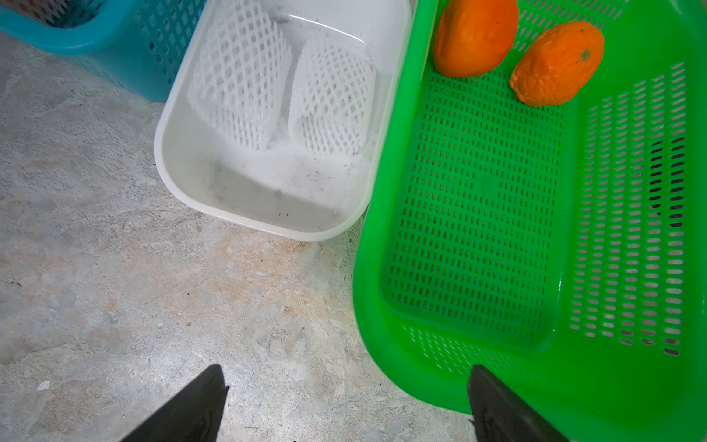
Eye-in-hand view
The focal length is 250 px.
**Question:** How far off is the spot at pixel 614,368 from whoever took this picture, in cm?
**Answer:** 20.7 cm.

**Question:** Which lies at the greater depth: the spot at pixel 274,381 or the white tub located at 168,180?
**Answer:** The spot at pixel 274,381.

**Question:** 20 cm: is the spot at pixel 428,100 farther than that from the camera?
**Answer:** Yes.

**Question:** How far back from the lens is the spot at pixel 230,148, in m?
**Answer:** 0.251 m.

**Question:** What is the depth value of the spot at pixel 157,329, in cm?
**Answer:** 22.3 cm.

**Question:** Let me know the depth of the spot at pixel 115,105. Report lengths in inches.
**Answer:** 9.6 in.

